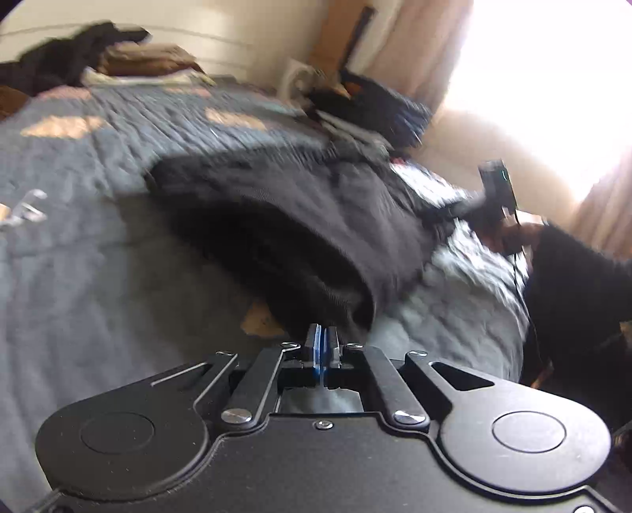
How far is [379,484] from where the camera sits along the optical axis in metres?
0.041

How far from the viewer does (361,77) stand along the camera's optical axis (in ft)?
3.122

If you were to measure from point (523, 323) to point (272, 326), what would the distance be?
0.430 meters

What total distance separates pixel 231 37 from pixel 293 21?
1.861ft

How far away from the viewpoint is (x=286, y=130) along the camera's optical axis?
2.848 feet

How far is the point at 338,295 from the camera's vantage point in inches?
8.65

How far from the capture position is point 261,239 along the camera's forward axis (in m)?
0.240

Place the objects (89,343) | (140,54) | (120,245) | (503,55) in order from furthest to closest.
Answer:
(503,55), (140,54), (120,245), (89,343)

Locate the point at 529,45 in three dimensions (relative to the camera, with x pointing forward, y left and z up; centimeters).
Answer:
(107.6, -122.8, 128.0)

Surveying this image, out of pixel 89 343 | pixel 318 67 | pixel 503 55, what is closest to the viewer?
pixel 89 343

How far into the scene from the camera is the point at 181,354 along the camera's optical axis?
182 millimetres

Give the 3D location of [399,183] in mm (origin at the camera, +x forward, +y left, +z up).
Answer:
(579, -156, 157)

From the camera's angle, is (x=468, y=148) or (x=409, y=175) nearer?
(x=409, y=175)

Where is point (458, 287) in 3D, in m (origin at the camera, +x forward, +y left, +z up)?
(0.417, -0.204, -0.043)

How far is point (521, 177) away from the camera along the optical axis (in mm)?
1433

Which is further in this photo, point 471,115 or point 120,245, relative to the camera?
point 471,115

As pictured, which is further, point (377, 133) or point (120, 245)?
point (377, 133)

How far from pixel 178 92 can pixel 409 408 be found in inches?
50.50

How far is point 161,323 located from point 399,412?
0.634 feet

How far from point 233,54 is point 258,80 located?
312 mm

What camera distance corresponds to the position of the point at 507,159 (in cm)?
145.0

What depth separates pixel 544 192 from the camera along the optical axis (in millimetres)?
1367

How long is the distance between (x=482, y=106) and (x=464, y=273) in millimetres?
1521
